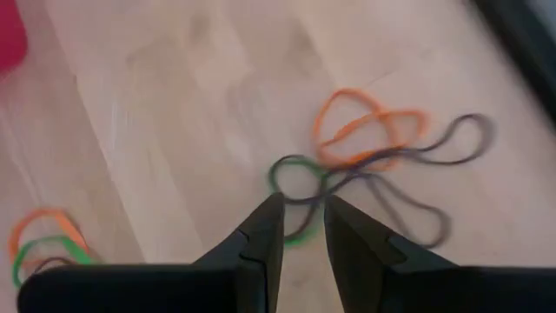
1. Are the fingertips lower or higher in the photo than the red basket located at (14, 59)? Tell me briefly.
The fingertips are lower in the photo.
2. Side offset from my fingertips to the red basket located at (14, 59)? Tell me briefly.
Roughly 23.6 centimeters to the left.
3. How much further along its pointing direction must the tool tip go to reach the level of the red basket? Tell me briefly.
15.5 centimeters along the approach axis.
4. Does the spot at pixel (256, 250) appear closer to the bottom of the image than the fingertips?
Yes.
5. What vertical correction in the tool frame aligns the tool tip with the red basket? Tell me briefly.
That's 5.1 centimeters up, gripper frame.
